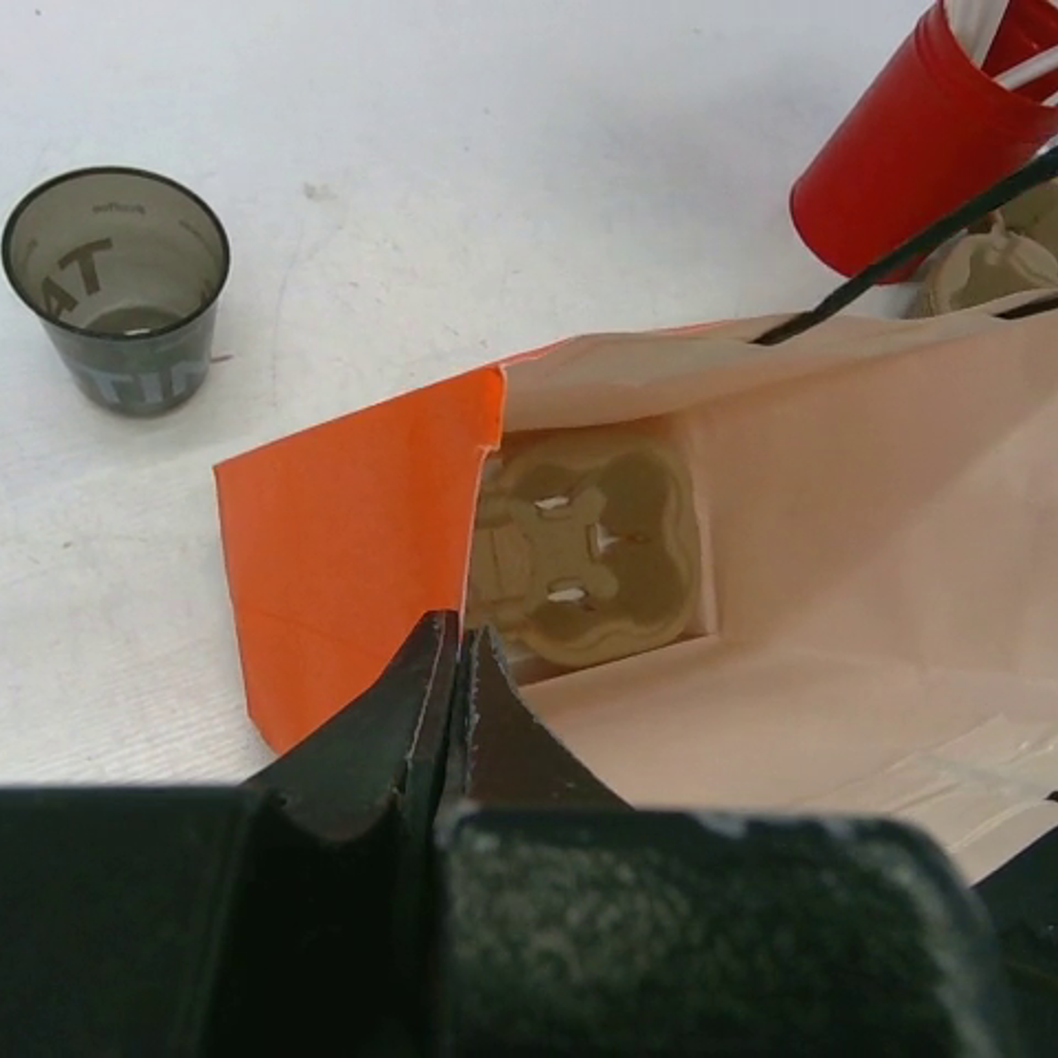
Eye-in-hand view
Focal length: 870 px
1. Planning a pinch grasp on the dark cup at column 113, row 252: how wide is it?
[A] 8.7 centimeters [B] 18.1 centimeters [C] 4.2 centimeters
A
